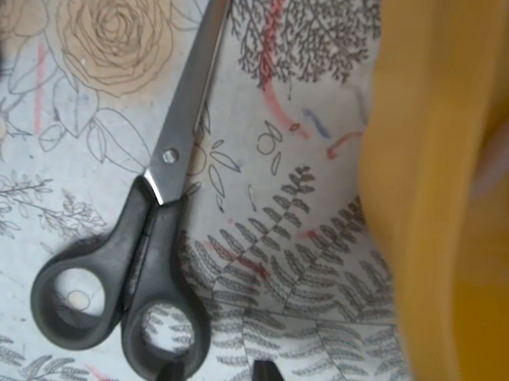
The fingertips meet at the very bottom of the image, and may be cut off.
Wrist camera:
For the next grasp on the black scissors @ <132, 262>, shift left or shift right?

Left.

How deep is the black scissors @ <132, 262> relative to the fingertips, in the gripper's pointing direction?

0.027 m.

